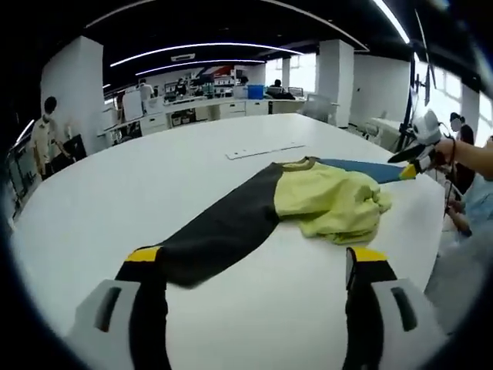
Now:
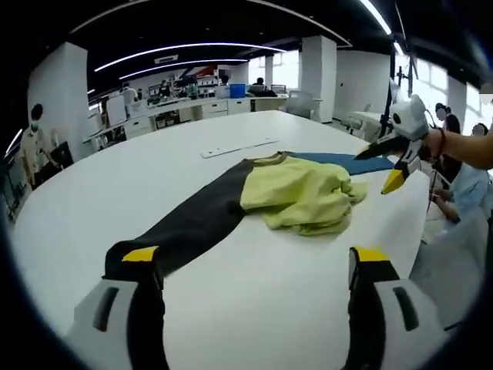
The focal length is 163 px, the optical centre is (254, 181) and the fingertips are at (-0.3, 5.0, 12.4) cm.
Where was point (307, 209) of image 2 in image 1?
[343, 218]
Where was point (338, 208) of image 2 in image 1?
[371, 218]
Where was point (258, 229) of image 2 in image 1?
[293, 236]
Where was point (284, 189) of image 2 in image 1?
[320, 197]
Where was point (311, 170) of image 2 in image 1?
[345, 179]
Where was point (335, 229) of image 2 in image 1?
[365, 238]
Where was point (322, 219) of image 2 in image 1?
[356, 228]
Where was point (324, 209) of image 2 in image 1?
[359, 218]
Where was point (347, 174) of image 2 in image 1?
[376, 184]
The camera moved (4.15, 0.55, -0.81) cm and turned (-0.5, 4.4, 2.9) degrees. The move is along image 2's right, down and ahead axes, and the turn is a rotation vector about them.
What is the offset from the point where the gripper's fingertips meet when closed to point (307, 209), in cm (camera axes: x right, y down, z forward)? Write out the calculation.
In image 1: (343, 218)
Lens distortion: too large to triangulate
Depth by eye ≈ 24.5 cm
Right of the camera ≈ 8.3 cm
Down from the camera ≈ 4.4 cm
From the fingertips = (right, down, depth) - fingertips = (8.3, 4.4, 24.5) - (-0.3, 5.0, 12.4) = (8.6, -0.6, 12.1) cm
Between the fingers? no
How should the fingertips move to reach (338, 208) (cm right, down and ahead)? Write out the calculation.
In image 1: (371, 218)
Lens distortion: too large to triangulate
Depth by eye ≈ 23.2 cm
Right of the camera ≈ 13.4 cm
Down from the camera ≈ 4.3 cm
From the fingertips = (right, down, depth) - fingertips = (13.4, 4.3, 23.2) - (-0.3, 5.0, 12.4) = (13.7, -0.7, 10.8) cm
Between the fingers? no
